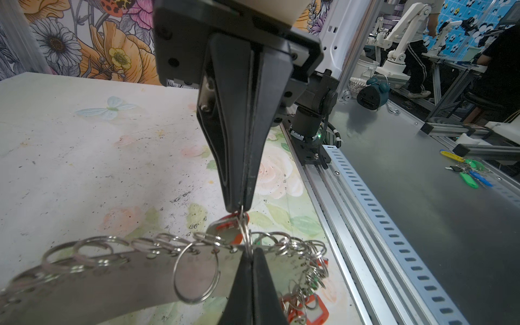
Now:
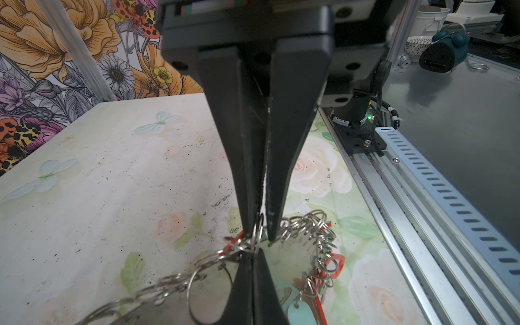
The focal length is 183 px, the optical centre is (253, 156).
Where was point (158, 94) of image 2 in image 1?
[109, 78]
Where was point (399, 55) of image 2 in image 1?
[344, 90]
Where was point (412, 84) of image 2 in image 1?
[351, 114]
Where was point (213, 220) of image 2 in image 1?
[171, 215]
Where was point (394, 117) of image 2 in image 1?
[337, 138]
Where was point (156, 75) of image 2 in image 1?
[111, 56]
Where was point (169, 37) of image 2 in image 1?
moved
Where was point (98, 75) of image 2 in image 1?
[30, 39]
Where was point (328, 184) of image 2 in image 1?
[284, 188]
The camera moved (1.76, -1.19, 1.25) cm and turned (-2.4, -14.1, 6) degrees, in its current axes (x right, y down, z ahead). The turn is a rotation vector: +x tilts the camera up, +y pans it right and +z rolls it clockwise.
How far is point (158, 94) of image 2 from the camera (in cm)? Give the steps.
Match in image 1: (109, 78)
Lens distortion: small, but non-square pixels can throw off triangulation
Depth: about 70.1 cm
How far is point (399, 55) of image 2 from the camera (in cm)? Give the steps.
Match in image 1: (344, 90)
Lens distortion: small, but non-square pixels can throw off triangulation
Depth: about 59.2 cm
